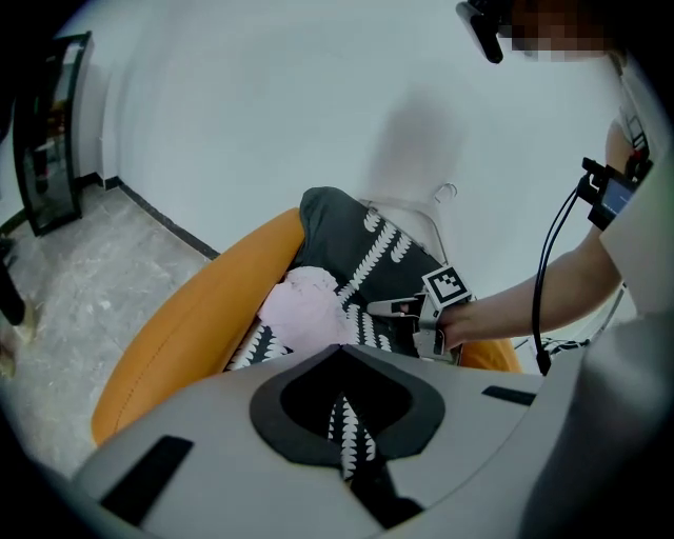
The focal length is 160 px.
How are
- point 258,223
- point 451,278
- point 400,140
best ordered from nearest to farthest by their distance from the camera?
point 451,278
point 400,140
point 258,223

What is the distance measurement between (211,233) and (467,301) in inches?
37.09

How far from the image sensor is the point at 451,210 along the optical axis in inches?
16.89

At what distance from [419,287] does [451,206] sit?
0.284 meters

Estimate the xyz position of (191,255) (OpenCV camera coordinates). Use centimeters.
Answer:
(-83.4, -8.5, 72.6)

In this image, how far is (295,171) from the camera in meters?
0.444

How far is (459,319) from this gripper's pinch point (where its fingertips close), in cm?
23.8

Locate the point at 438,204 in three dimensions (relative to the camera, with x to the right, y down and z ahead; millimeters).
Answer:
(323, -206, 430)

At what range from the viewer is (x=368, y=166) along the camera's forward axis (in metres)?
0.409

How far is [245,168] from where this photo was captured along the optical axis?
44.6cm

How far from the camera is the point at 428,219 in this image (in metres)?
0.460

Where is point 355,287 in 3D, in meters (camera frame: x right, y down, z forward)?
(0.062, 0.058, 0.505)

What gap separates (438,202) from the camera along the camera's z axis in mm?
427

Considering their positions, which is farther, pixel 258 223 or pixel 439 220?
pixel 258 223

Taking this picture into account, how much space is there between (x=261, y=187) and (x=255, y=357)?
516mm

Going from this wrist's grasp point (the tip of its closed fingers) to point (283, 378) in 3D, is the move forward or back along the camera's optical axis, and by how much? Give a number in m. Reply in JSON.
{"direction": "back", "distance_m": 0.046}

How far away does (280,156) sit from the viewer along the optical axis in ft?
1.372

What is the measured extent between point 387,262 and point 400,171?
10.93 inches

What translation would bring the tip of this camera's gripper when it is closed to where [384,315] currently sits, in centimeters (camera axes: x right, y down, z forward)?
(8.7, 3.5, 18.5)

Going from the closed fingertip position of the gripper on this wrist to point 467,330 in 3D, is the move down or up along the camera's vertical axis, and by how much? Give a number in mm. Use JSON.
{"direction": "down", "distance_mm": 50}

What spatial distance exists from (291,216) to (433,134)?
471mm

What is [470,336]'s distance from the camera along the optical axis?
0.703 feet

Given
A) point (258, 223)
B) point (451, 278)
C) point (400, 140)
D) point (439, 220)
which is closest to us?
point (451, 278)

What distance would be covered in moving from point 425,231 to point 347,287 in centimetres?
32.5

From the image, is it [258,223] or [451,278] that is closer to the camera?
[451,278]

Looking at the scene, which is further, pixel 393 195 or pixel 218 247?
pixel 218 247

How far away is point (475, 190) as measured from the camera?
14.78 inches
